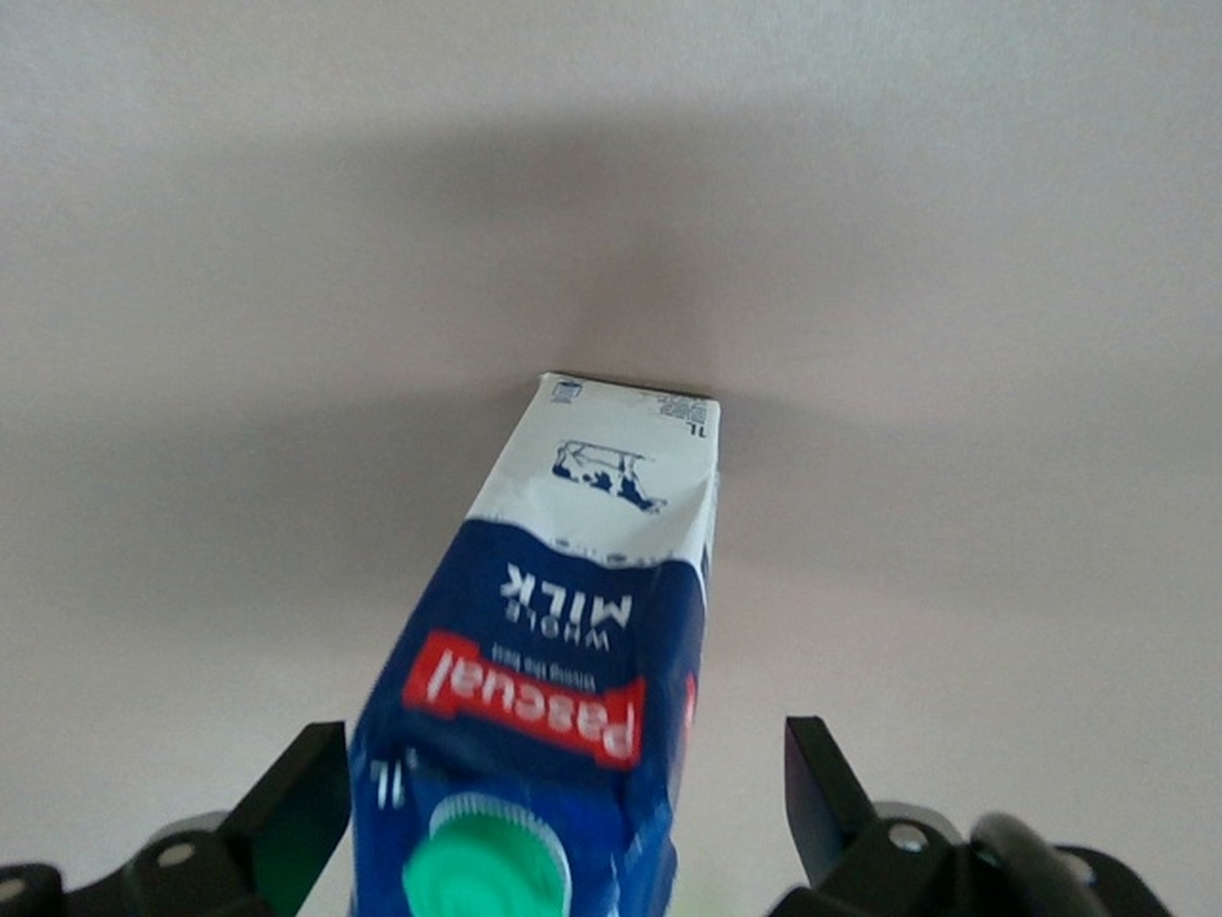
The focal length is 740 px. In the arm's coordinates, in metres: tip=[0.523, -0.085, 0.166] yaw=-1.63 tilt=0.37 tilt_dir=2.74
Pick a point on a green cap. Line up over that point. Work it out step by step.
Green cap: at (485, 864)
Going straight down, the gripper lands at: (566, 730)
Offset right in the picture ≈ -0.011 m
Offset up in the picture ≈ -0.007 m
Picture right, in the arm's axes = (cos(yaw), sin(yaw)) = (cos(-1.63), sin(-1.63)) = (-0.059, -0.998)
Picture up, in the arm's axes = (-sin(yaw), cos(yaw)) = (0.998, -0.059)
Move = offset right * picture right + offset up * picture up = -0.011 * (-0.059, -0.998) + (-0.007) * (0.998, -0.059) = (-0.006, 0.011) m
Target = tip + move = (0.523, -0.085) + (-0.006, 0.011) = (0.517, -0.074) m
Length of the move = sqrt((-0.006)^2 + 0.011^2) = 0.013 m
Lined up before moving (within 0.02 m)? 0.013 < 0.02, so yes
